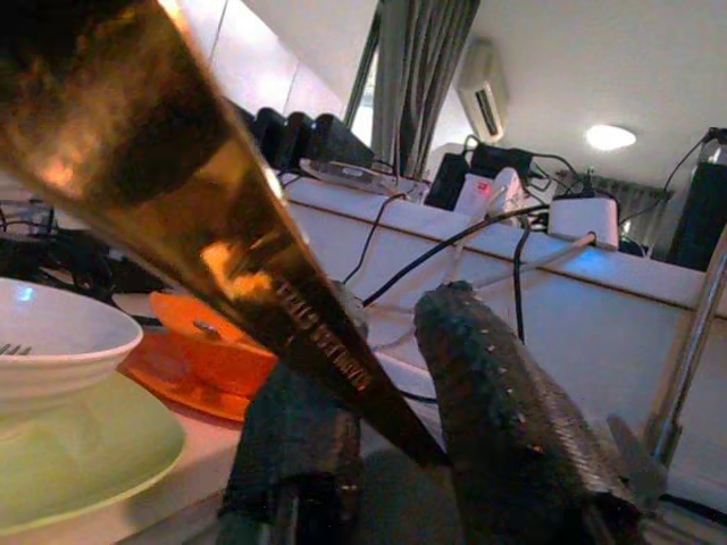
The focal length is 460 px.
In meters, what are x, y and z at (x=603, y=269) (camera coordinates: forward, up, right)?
(0.456, -0.001, 0.243)

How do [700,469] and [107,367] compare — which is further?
[700,469]

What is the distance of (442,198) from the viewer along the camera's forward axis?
602 mm

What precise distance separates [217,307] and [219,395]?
1.174ft

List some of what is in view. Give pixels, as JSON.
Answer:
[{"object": "thin brassy metal blade", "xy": [217, 244]}]

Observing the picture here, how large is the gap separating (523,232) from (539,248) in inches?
0.97

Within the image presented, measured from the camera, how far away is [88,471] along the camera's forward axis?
0.711 ft

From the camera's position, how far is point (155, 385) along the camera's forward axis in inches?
13.76

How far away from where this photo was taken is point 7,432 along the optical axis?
0.722 ft

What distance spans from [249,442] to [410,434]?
2.9 cm

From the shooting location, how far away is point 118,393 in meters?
0.298

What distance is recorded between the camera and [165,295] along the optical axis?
0.425 m

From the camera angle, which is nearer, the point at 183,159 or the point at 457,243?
the point at 183,159

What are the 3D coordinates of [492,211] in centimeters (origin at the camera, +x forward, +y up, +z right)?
(52.2, 6.6, 14.9)

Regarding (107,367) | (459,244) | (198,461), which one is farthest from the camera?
(459,244)

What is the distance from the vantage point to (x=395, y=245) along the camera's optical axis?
0.554m

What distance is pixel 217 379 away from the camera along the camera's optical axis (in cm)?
37.8

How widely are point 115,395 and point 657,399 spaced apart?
0.468 metres
